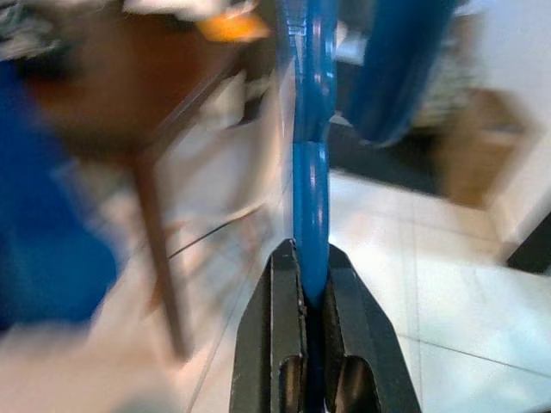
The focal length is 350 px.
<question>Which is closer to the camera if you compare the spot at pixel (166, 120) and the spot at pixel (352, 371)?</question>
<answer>spot at pixel (352, 371)</answer>
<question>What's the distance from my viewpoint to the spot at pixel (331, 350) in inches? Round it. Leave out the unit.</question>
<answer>3</answer>
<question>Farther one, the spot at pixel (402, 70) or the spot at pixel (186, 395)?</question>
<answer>spot at pixel (186, 395)</answer>
